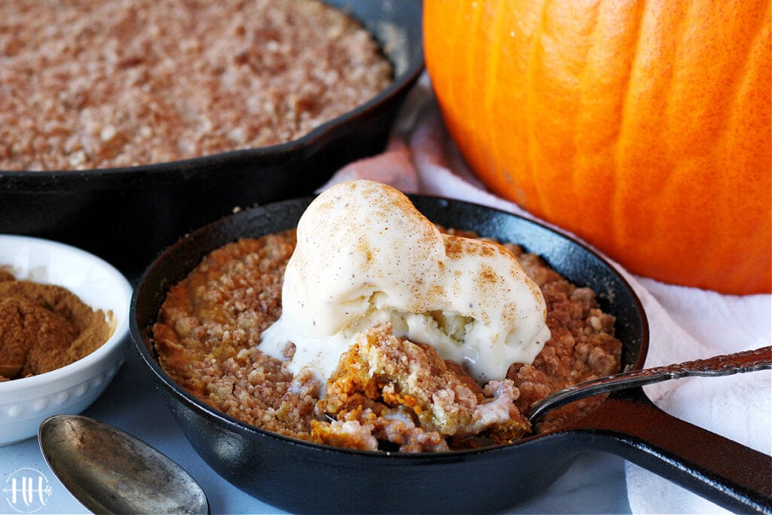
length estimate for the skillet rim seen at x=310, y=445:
165 millimeters.
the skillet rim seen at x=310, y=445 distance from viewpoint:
385 millimeters.
